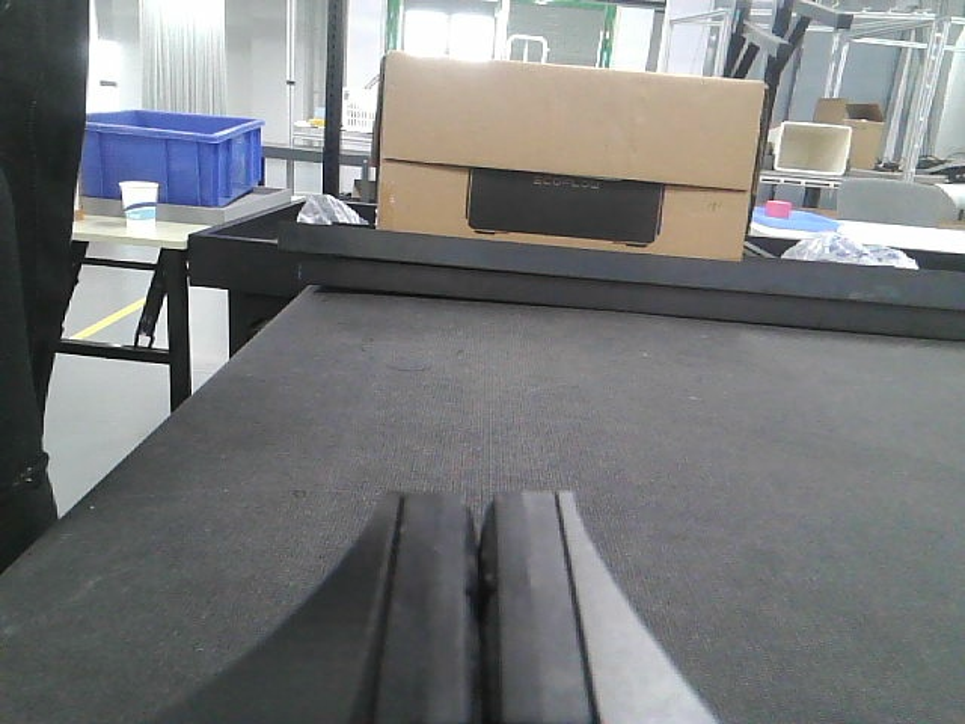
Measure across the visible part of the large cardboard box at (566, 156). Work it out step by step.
Actual span ≈ 44.9 cm
Endpoints: (379, 141), (753, 171)
Span in the image = √((753 − 379)² + (171 − 141)²) = 375 px
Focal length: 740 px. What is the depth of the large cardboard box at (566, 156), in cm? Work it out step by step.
Depth = focal length × actual span ÷ span in the image = 740 × 44.9 ÷ 375 = 88.6 cm
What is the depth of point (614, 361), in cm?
74.0
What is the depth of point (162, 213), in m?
1.270
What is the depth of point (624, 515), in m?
0.456
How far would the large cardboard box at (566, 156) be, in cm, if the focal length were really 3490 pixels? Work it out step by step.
Depth = focal length × actual span ÷ span in the image = 3490 × 44.9 ÷ 375 = 417.9 cm
